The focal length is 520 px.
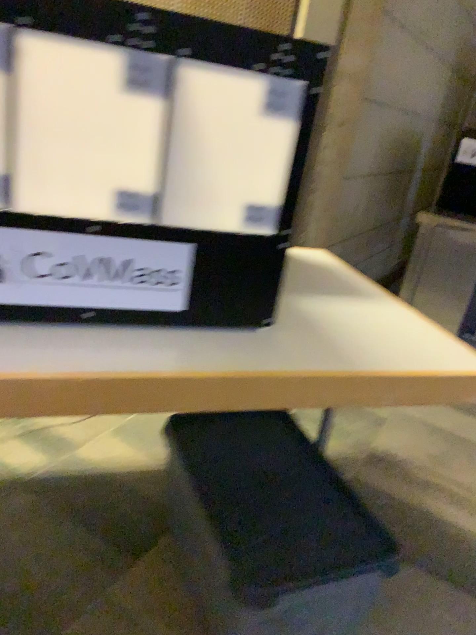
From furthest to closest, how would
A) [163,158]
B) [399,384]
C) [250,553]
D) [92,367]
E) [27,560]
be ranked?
[27,560] → [250,553] → [399,384] → [163,158] → [92,367]

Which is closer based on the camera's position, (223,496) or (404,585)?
(223,496)

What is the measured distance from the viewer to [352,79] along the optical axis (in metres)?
2.10

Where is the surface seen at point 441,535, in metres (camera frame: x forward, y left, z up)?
(1.66, -0.65, -0.71)

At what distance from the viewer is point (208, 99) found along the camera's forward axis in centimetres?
85

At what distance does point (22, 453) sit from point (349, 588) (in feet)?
3.63

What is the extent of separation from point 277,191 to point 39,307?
473 mm

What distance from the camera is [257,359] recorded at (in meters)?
0.93

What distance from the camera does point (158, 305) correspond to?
96 centimetres

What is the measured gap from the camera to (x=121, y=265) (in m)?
0.92

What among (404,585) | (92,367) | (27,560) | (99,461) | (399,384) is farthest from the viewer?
(99,461)

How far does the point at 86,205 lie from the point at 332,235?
6.36 ft

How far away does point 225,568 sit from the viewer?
1018 mm

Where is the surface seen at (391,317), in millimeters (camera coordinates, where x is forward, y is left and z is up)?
(1272, -375, -17)

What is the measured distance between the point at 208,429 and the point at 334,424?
2.98 ft

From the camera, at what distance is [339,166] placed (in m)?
2.35

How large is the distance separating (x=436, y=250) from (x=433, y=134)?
7.12ft

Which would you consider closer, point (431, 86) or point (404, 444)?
point (404, 444)

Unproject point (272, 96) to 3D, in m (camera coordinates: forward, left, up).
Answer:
(0.87, -0.06, 0.35)

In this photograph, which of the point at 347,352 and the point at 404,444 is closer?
the point at 347,352

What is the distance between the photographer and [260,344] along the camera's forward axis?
3.27 ft

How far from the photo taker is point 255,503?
1.19 meters

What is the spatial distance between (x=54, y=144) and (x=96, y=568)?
106 centimetres
